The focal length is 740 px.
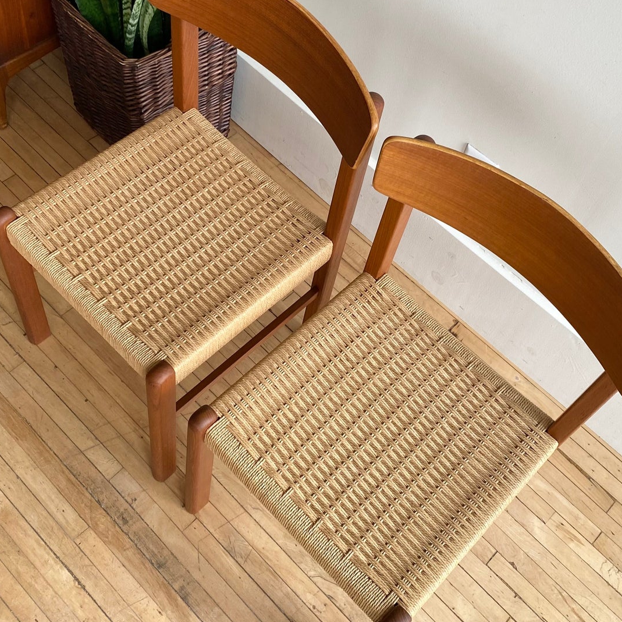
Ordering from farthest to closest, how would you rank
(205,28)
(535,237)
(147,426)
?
1. (147,426)
2. (205,28)
3. (535,237)

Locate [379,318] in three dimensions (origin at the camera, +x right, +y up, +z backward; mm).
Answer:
(113, -12, -1226)

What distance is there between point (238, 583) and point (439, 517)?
494 millimetres

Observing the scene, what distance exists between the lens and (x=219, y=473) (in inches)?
57.9

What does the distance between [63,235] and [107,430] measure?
45 cm

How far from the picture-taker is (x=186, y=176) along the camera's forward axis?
1.30m

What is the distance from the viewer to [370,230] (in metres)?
1.76

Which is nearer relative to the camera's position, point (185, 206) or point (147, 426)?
point (185, 206)

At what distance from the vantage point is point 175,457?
139cm

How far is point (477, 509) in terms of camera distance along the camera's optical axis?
42.4 inches

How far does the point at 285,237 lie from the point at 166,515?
0.59 m

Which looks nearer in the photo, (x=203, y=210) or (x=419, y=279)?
(x=203, y=210)

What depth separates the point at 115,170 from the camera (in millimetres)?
1284

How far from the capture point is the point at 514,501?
1.53m

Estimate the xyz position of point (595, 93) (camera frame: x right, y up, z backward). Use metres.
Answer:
(0.44, 0.33, -1.15)

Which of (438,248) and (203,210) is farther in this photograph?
(438,248)

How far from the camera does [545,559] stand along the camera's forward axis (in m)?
1.48

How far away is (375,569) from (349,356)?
329mm

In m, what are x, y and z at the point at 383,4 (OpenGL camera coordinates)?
(0.13, 0.56, -1.35)

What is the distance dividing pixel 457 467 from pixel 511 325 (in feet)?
1.85

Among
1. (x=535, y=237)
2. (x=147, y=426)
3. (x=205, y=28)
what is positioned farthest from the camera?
(x=147, y=426)

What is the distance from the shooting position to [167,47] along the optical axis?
1.53 metres

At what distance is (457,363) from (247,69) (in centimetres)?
92
